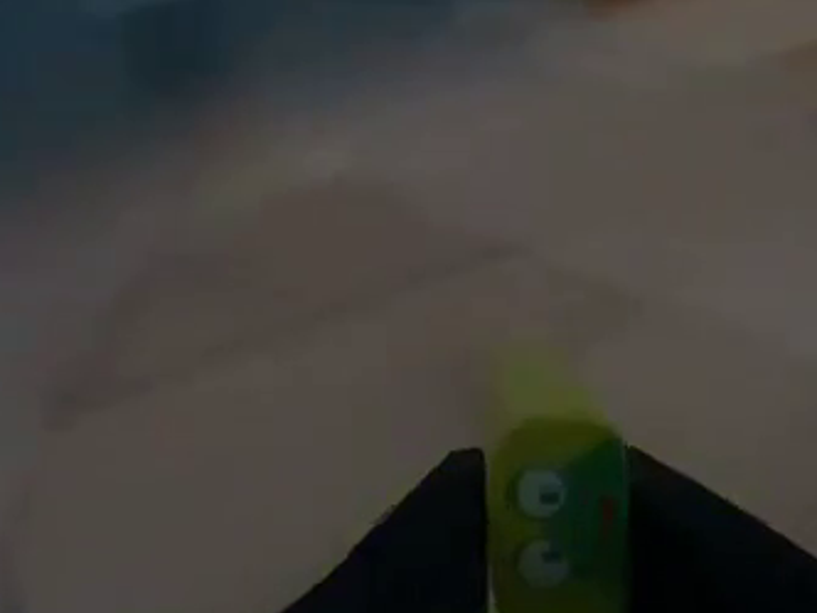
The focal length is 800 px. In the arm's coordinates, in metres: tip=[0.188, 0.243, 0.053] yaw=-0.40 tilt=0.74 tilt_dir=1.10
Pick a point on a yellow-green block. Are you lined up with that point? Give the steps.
Yellow-green block: at (559, 540)
Where the gripper would land, going straight down: (549, 483)
Error right in the picture ≈ -0.003 m
Error up in the picture ≈ -0.011 m
Picture right, in the arm's axes = (cos(yaw), sin(yaw)) = (cos(-0.40), sin(-0.40)) = (0.921, -0.389)
Picture up, in the arm's axes = (-sin(yaw), cos(yaw)) = (0.389, 0.921)
Move = error right × picture right + error up × picture up = -0.003 × (0.921, -0.389) + (-0.011) × (0.389, 0.921) = (-0.007, -0.009) m
New position = tip + move = (0.188, 0.243) + (-0.007, -0.009) = (0.181, 0.234) m
Distance to move = √((-0.007)² + (-0.009)²) = 0.011 m
Lined up (within 0.02 m)? 0.011 < 0.02, so yes
